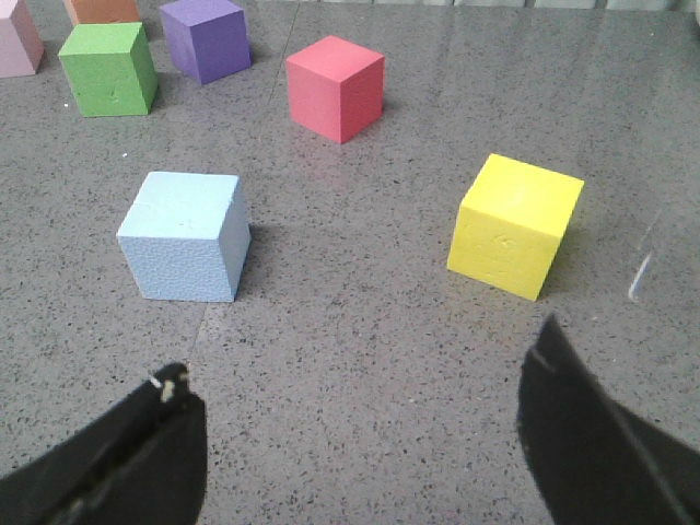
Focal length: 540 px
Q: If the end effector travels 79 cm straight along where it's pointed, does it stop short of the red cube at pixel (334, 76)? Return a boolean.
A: false
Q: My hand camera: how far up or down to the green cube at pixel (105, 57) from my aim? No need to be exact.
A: 6 cm up
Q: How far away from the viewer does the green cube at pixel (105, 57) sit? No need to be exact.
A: roughly 46 cm
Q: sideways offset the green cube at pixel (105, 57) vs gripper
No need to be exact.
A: 21 cm left
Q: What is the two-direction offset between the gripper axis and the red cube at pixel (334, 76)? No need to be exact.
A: 2 cm left, then 5 cm up
